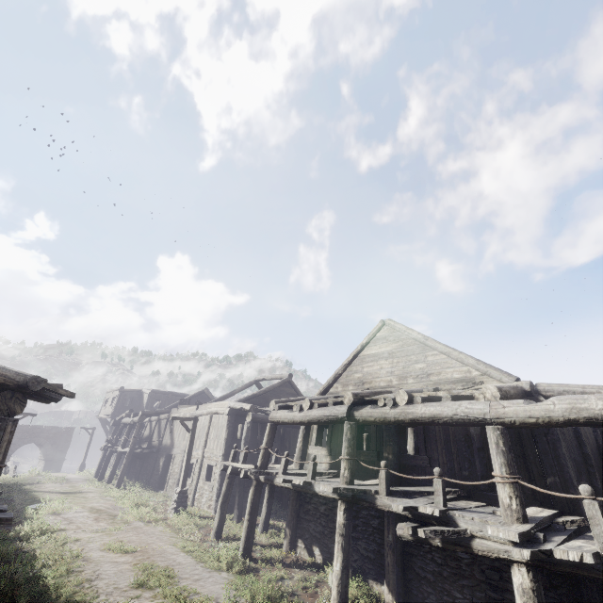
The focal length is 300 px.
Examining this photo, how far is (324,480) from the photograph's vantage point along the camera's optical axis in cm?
983

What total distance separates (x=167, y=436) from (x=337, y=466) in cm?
1774

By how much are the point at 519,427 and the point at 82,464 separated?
41.2 metres

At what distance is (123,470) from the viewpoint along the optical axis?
2212cm

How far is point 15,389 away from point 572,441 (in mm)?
14113

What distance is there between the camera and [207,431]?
20.0m

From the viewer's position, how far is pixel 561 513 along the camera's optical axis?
6.67 metres

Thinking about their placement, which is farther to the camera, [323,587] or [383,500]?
[323,587]

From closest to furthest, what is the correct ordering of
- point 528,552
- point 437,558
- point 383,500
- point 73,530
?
point 528,552, point 383,500, point 437,558, point 73,530

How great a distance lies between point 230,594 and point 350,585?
332 cm

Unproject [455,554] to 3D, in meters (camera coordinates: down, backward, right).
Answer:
(6.78, -8.08, 4.13)

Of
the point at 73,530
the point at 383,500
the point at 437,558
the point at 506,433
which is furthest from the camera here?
the point at 73,530

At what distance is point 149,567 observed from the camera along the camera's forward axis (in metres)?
9.12

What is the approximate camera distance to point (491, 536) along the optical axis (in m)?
5.82

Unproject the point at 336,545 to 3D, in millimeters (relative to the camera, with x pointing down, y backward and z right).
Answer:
(6557, -8086, 948)

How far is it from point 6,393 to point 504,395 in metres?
11.2

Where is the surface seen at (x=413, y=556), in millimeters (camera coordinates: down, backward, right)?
(7449, -8812, 3263)

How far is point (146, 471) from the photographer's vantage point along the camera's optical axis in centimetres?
2420

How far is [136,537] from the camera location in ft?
38.4

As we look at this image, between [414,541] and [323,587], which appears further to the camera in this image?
[323,587]

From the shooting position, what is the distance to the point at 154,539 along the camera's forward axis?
11.6 meters

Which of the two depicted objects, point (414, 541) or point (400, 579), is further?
point (400, 579)

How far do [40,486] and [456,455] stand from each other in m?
26.0
